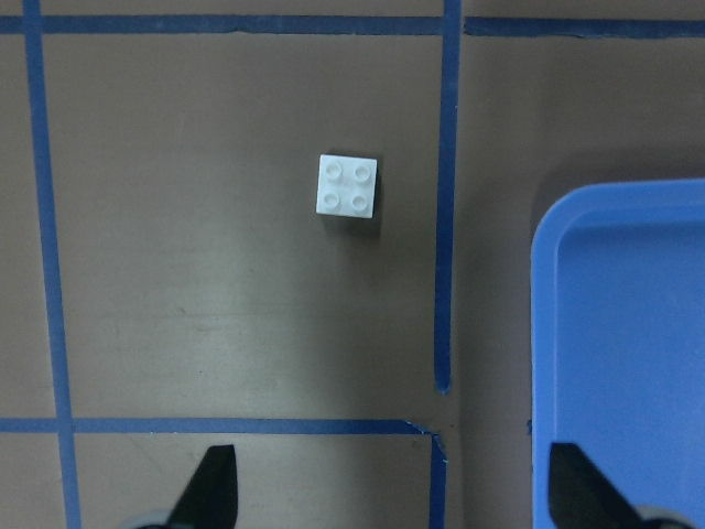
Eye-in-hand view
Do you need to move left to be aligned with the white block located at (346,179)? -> Yes
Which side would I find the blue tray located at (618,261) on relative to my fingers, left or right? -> Right
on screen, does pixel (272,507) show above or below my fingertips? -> Below
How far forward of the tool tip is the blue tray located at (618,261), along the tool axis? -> 15.6 cm
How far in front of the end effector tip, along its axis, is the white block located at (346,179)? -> 14.0 cm
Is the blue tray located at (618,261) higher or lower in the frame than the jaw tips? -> Higher
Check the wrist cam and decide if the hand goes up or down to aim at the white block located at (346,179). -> Up
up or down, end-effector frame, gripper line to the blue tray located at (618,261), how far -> Up by 4.3 cm
